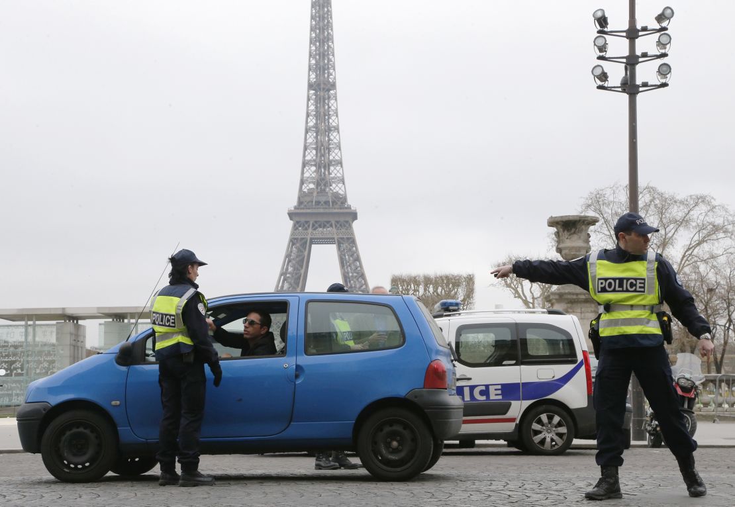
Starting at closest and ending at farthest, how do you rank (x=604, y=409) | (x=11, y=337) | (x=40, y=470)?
(x=604, y=409), (x=40, y=470), (x=11, y=337)

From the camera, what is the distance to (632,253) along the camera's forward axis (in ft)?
21.9

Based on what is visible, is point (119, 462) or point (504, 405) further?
point (504, 405)

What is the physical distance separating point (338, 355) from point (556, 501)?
2.23 meters

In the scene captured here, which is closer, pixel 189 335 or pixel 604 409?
pixel 604 409

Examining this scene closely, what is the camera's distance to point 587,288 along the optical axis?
6820mm

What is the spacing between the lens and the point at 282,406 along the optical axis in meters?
8.12

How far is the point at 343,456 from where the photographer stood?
32.0ft

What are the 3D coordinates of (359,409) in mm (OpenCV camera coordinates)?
(-54, 1104, 8070)

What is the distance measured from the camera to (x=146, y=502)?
263 inches

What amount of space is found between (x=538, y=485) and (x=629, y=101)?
31.3 feet

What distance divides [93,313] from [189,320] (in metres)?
14.9

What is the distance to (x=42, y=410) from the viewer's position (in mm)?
8258

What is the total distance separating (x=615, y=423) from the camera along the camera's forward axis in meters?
6.65

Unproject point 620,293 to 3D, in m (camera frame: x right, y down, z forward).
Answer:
(1.47, 0.23, 6.64)

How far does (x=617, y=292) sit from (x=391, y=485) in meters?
2.15

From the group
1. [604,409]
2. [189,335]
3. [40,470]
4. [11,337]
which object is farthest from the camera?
[11,337]

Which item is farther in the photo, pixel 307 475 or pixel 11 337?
pixel 11 337

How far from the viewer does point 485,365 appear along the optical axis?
39.4 ft

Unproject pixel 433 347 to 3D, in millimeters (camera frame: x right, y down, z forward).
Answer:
(477, 684, 8258)

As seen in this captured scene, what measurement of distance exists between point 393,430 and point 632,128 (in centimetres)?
923

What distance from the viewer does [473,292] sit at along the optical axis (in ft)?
228

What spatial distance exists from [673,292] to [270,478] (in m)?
3.55
